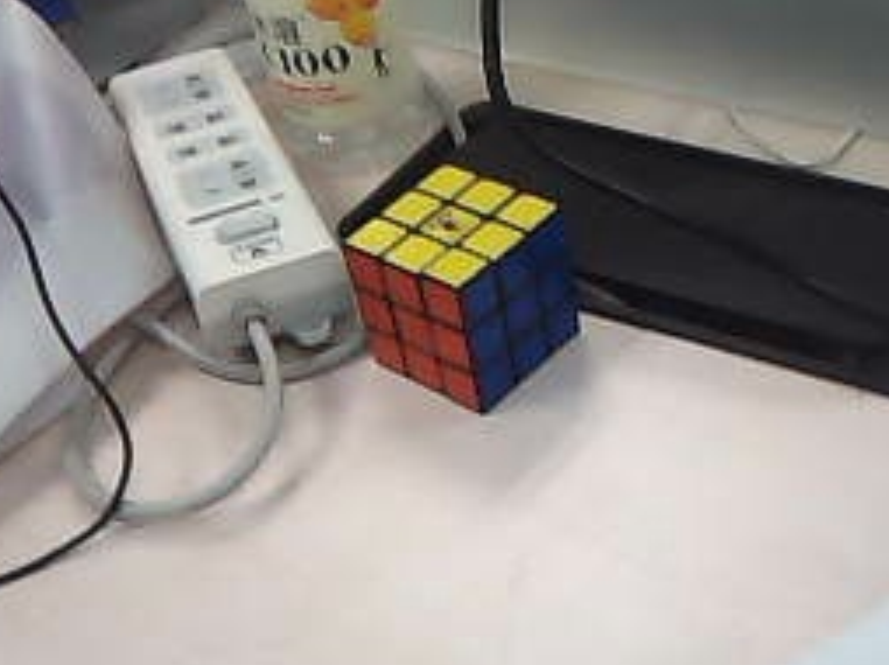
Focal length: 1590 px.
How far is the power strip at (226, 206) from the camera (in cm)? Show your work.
True size: about 5.7 cm
Edge pixels: (162, 230), (300, 180)
Size in pixels = sqrt((300 - 162)^2 + (230 - 180)^2) = 147 px
Distance from the camera = focal length * true size / size in pixels = 1590 * 5.7 / 147 = 61.7 cm
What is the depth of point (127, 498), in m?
0.570
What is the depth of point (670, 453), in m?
0.554
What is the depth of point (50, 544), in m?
0.558
